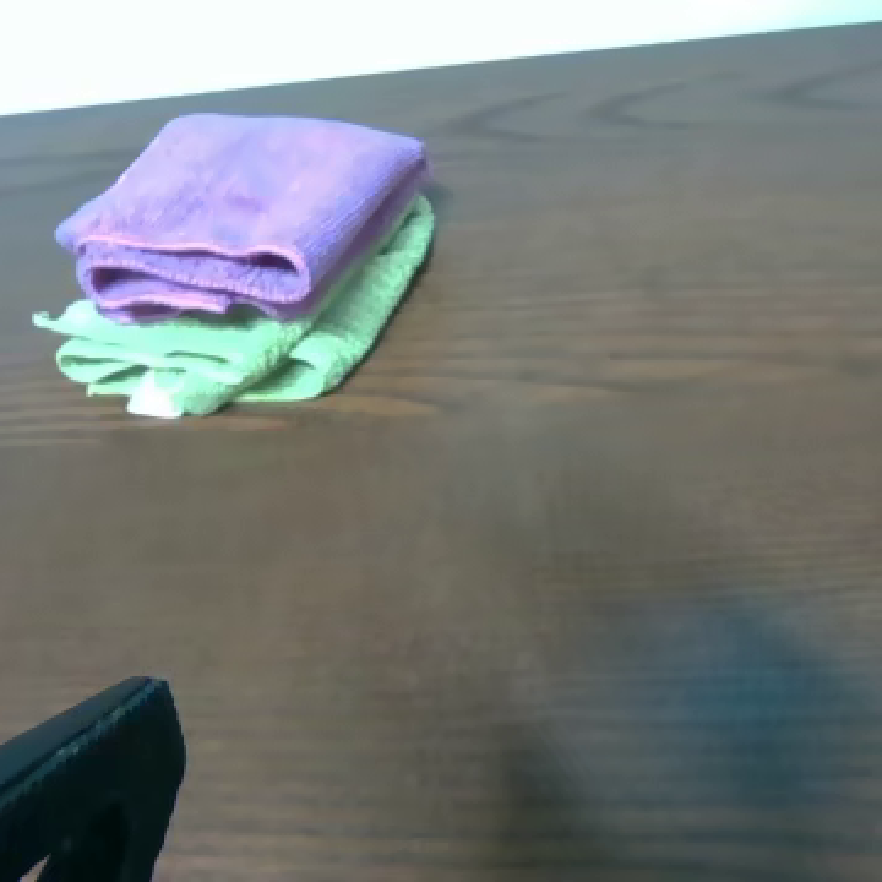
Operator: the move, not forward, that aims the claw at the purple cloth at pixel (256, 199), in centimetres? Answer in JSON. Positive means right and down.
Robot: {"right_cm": -11.0, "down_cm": -2.1}
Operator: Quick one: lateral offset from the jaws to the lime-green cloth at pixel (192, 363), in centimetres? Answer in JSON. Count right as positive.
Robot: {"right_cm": -13.4}
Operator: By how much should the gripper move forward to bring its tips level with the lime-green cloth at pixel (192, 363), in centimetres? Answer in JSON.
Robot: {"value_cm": 22.1}
